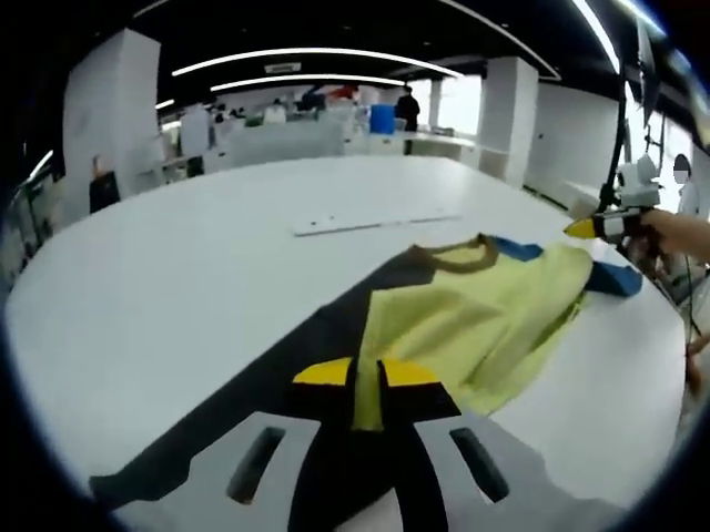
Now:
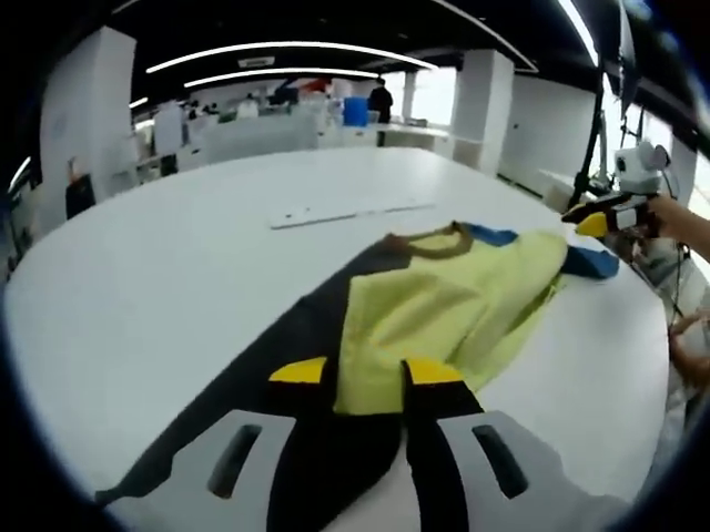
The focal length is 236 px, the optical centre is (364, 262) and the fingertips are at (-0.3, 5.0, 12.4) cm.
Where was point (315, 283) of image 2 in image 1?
[335, 293]
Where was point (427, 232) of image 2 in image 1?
[452, 244]
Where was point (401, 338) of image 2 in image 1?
[420, 355]
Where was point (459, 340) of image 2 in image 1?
[479, 360]
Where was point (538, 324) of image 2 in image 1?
[560, 343]
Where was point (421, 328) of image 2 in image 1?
[441, 346]
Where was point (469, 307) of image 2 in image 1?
[493, 326]
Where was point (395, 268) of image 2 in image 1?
[418, 283]
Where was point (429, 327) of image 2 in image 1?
[450, 345]
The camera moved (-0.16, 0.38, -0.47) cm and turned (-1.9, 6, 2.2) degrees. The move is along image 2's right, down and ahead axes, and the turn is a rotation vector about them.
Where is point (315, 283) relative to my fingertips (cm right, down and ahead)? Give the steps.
In image 1: (335, 293)
Lens distortion: small
Corrected for the turn = (335, 293) rotated by (1.9, -6, -2.2) degrees = (311, 287)
Disparity in x = 311 − 315 = -4 px, too small to triangulate
Estimated depth ≈ 24.1 cm
Right of the camera = (x − centre x) × depth ÷ focal length = (315 − 364) × 24.1 ÷ 236 = -5.0 cm
Down from the camera = (y − centre y) × depth ÷ focal length = (283 − 262) × 24.1 ÷ 236 = 2.1 cm
From the fingertips = (right, down, depth) − fingertips = (-5.0, 2.1, 24.1) − (-0.3, 5.0, 12.4) = (-4.7, -2.9, 11.7) cm
Would closing now pinch that exact spot? no
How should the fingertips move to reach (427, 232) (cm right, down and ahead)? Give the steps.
In image 1: (452, 244)
Lens distortion: small
Corrected for the turn = (452, 244) rotated by (1.9, -6, -2.2) degrees = (424, 234)
Disparity in x = 424 − 427 = -3 px, too small to triangulate
Estimated depth ≈ 32.4 cm
Right of the camera ≈ 9.0 cm
Down from the camera ≈ -4.3 cm
From the fingertips = (right, down, depth) − fingertips = (9.0, -4.3, 32.4) − (-0.3, 5.0, 12.4) = (9.3, -9.3, 20.0) cm
Would closing now pinch that exact spot? no
